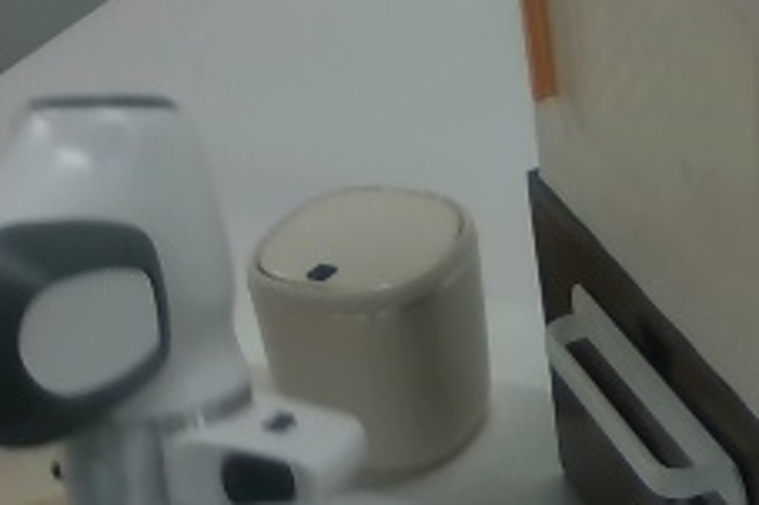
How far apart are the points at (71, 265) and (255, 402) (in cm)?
13.4
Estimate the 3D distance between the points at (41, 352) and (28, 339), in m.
0.008
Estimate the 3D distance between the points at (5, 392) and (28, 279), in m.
0.043
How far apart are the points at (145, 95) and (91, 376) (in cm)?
12.5
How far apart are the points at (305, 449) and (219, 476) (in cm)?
3.8
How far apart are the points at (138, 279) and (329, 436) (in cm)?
11.3
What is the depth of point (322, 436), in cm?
85.5
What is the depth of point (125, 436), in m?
0.840
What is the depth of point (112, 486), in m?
0.849
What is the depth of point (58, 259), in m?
0.765
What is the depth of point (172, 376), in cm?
83.9
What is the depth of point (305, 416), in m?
0.873
